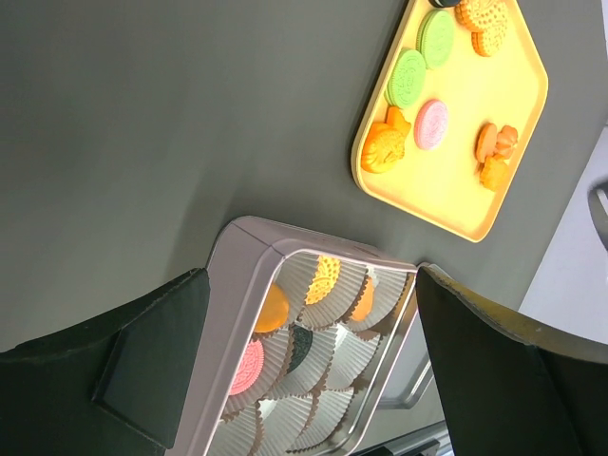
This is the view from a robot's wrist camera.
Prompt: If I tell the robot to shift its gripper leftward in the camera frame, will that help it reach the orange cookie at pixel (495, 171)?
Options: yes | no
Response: no

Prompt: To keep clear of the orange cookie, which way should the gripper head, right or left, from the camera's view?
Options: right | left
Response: left

